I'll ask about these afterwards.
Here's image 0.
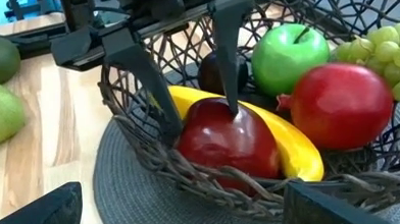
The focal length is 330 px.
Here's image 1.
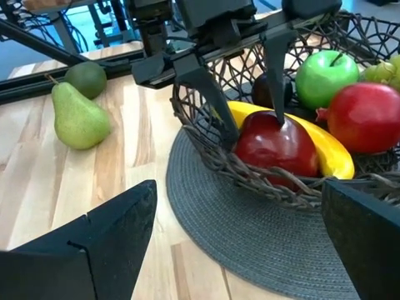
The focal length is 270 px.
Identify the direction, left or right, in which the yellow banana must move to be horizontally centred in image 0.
Left.
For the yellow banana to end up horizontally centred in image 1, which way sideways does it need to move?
Left.
